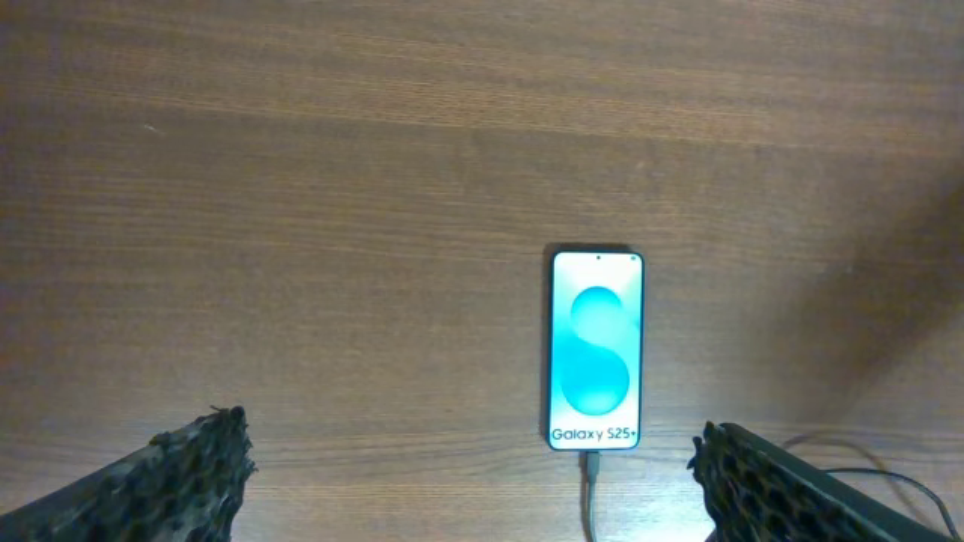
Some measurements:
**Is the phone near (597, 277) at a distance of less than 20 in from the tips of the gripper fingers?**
yes

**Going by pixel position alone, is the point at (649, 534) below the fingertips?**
yes

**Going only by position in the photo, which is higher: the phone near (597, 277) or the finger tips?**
the phone near (597, 277)

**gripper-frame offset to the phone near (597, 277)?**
right 3.5 in; down 4.0 in; forward 10.9 in

